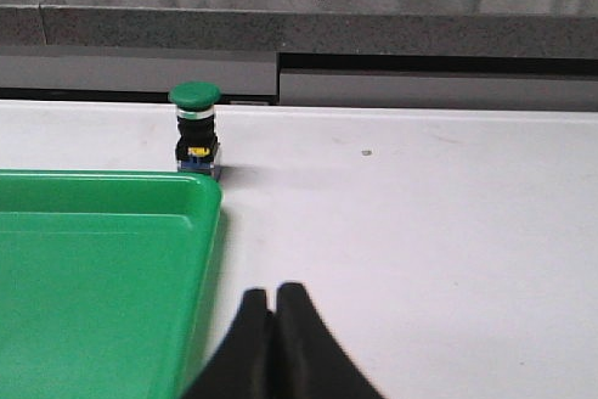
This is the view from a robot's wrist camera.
From the hand's current position, the green tray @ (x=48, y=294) is to the left.
To bring the tool in line with the green button, nudge it left.
The axial distance from the jaws to the green tray is 22.0 centimetres.
Measured along the approach axis, the fingertips are short of the green button by 32.9 centimetres.
